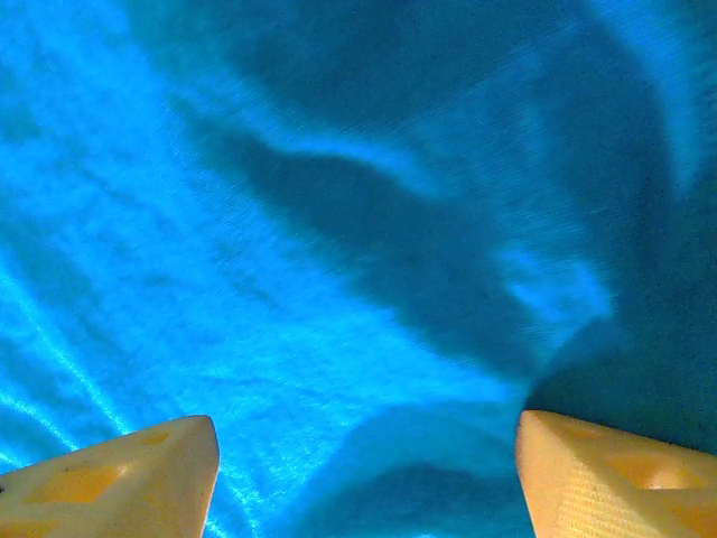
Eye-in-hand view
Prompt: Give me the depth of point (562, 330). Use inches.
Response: 3.4 inches.

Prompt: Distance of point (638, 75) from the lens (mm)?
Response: 68 millimeters.

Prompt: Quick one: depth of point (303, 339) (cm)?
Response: 11.1 centimeters.

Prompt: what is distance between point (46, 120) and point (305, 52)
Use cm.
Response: 7.6 centimeters.

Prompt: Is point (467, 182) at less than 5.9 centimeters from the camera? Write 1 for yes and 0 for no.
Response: 0

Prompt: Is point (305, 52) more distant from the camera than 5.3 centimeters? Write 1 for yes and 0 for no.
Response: 1

